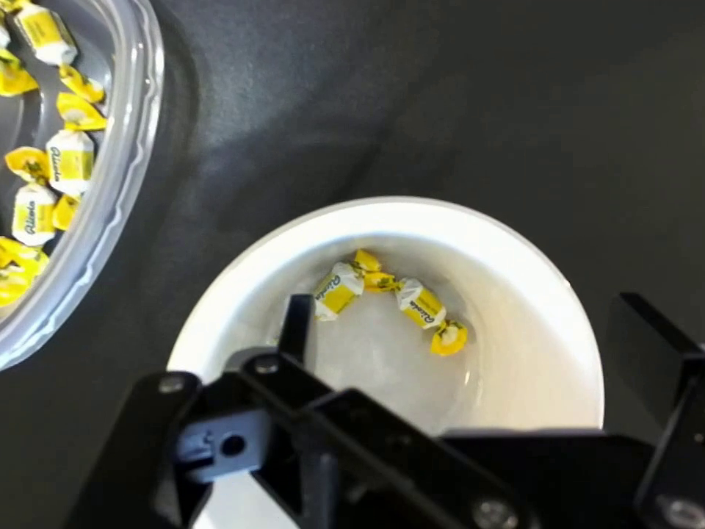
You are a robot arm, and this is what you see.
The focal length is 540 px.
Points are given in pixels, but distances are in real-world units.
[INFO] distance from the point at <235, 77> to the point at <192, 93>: 0.8 inches
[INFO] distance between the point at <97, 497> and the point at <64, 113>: 7.5 inches
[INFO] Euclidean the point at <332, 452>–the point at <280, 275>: 4.7 inches
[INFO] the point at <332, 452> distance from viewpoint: 3.5 inches
